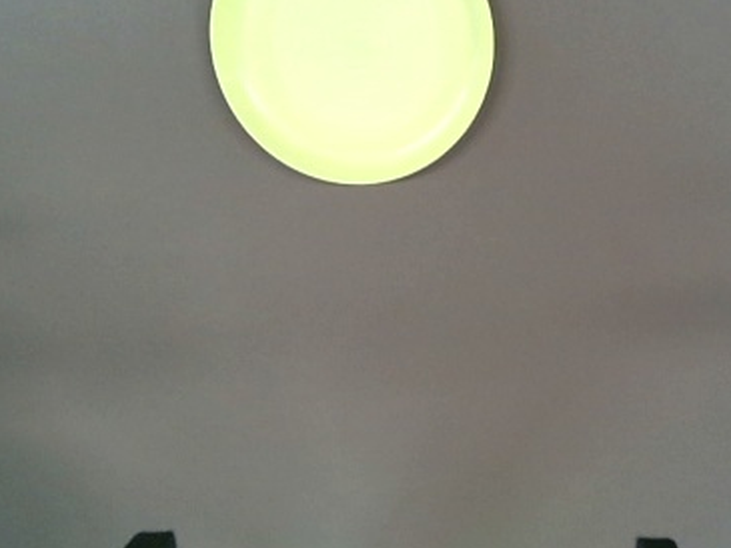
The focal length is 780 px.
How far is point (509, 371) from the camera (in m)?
0.605
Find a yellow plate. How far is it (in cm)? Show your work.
Location: (351, 13)
Edge pixels: (211, 38), (493, 38)
Apparent span = 493 - 211 = 282 px
Physical span ≈ 18.5 cm
Distance from the camera = focal length · physical span / apparent span = 780 · 18.5 / 282 = 51.2 cm
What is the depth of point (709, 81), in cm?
52.9
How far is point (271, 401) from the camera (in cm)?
61.5
